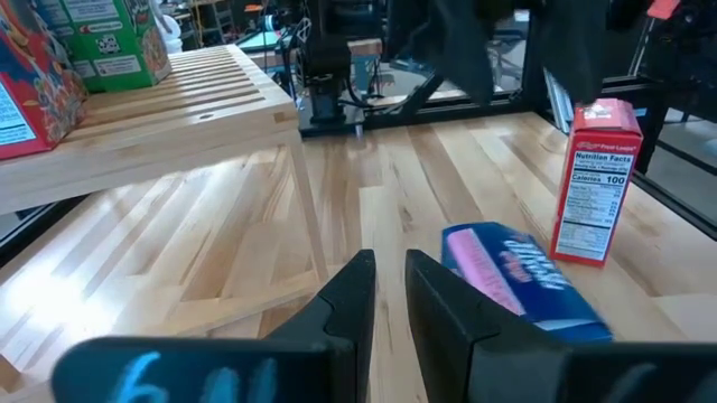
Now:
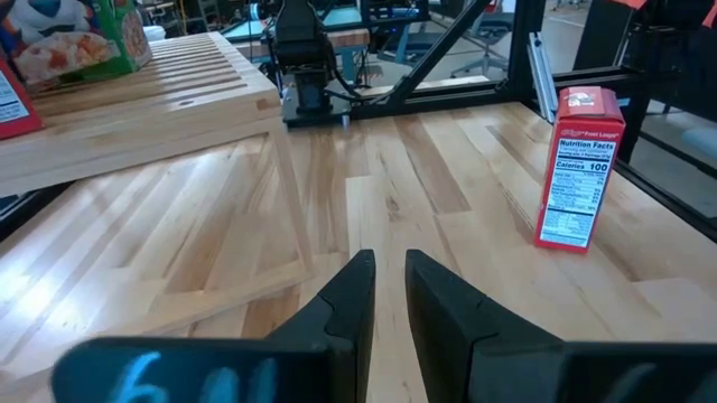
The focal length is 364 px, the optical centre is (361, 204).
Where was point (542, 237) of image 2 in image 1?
[558, 250]
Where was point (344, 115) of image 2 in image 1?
[357, 125]
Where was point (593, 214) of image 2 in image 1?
[610, 227]
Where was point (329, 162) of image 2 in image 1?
[343, 172]
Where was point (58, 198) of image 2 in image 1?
[79, 206]
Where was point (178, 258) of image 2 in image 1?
[194, 266]
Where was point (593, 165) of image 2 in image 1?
[610, 177]
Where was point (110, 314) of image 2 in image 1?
[128, 320]
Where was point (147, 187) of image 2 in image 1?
[164, 195]
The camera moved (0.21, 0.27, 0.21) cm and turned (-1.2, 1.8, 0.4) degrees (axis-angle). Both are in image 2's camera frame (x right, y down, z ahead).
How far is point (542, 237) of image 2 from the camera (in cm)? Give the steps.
Same point in image 1: (558, 250)
Lens distortion: small
Without the rotation = (558, 250) rotated by (1.2, -1.8, -0.4) degrees = (543, 240)
Parallax in y = 240 - 237 = 3 px, too small to triangulate
Estimated depth ~ 31.7 cm
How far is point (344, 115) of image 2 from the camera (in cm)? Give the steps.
Same point in image 1: (357, 125)
Lens distortion: small
Without the rotation = (357, 125) rotated by (1.2, -1.8, -0.4) degrees = (345, 117)
Parallax in y = 117 - 115 = 2 px, too small to triangulate
Estimated depth ~ 61.0 cm
